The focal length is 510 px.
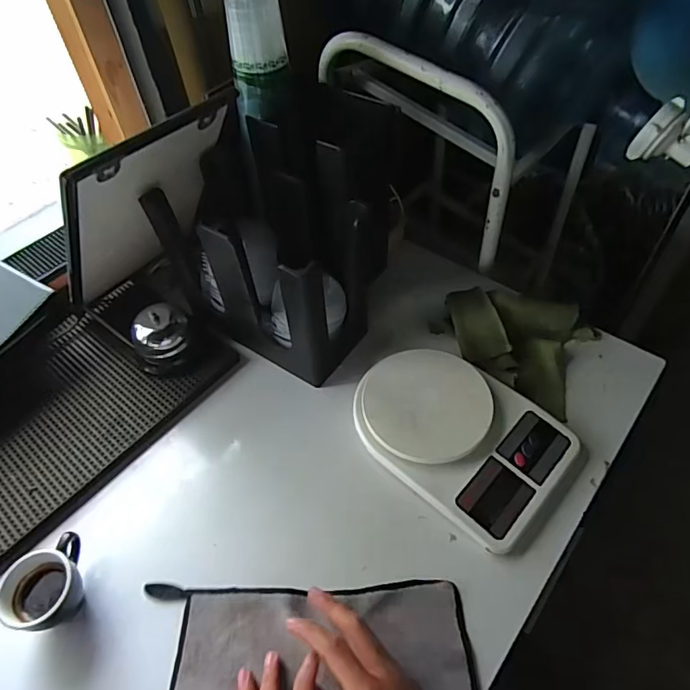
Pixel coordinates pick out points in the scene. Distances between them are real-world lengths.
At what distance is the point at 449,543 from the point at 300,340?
26.0 cm

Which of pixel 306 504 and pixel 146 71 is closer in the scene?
pixel 306 504

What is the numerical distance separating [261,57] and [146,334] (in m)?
0.354

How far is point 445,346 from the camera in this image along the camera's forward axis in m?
0.654

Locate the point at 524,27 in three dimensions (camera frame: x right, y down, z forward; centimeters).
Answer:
(19.4, -34.2, 54.5)

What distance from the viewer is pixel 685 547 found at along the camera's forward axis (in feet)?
4.710

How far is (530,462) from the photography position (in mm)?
534

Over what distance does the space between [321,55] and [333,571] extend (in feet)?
2.078

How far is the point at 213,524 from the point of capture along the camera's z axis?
1.731ft

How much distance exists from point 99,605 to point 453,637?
0.330 m

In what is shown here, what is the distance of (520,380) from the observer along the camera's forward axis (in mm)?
595

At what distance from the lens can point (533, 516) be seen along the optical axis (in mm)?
508

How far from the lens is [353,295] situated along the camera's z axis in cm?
60.0

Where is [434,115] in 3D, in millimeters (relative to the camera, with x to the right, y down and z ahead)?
(123, -315, 694)

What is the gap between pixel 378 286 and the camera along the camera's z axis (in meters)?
0.747

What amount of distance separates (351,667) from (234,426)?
290 millimetres

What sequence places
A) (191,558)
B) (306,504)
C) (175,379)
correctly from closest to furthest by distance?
1. (191,558)
2. (306,504)
3. (175,379)

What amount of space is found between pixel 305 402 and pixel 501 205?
348mm

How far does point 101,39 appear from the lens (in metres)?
0.627

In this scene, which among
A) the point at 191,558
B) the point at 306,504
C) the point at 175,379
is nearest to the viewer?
the point at 191,558

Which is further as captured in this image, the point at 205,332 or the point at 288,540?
the point at 205,332

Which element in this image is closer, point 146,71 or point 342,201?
point 342,201

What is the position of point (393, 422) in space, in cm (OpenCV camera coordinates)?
(5.3, 8.3, 54.8)
